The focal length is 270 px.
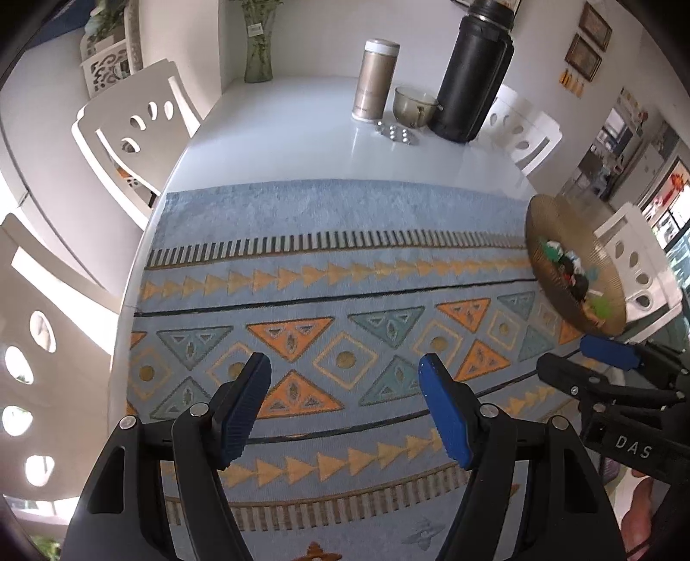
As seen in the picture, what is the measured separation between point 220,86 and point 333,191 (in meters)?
0.562

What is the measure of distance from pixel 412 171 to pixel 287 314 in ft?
1.060

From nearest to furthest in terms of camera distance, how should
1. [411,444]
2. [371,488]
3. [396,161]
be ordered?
[371,488] < [411,444] < [396,161]

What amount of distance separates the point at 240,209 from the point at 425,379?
11.77 inches

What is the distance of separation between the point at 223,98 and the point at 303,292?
2.060 ft

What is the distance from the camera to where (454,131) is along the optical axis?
484mm

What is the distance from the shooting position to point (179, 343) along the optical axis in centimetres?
21.6

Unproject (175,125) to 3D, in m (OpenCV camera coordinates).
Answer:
(-0.411, -0.401, 0.465)

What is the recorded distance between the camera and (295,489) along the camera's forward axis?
0.170 meters

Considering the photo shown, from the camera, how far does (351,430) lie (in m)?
0.204

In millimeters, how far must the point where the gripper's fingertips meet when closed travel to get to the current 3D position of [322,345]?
111

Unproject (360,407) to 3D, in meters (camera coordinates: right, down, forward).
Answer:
(0.016, 0.104, 0.215)

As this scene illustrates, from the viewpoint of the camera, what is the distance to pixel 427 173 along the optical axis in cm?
41.3

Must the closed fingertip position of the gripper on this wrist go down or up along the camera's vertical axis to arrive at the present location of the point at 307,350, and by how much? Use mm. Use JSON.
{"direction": "down", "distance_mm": 21}

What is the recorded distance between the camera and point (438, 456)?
7.74 inches

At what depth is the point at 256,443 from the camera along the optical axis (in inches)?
7.32

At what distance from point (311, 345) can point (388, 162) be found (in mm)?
334

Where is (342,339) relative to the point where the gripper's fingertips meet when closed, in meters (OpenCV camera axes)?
(0.000, 0.013, 0.114)

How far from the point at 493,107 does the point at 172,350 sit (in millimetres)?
1080

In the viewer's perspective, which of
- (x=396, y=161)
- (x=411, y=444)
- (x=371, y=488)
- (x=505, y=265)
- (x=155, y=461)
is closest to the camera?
(x=155, y=461)

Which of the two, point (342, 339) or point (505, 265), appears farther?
point (505, 265)

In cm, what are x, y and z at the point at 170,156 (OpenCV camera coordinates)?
(-40.1, -30.8, 46.6)

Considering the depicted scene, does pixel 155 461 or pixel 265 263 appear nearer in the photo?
pixel 155 461

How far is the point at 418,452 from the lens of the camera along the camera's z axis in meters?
0.198

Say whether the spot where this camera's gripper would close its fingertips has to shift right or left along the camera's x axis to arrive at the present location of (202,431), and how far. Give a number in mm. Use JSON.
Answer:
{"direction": "left", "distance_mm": 42}

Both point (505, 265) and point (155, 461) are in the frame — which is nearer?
point (155, 461)

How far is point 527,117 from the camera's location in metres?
0.541
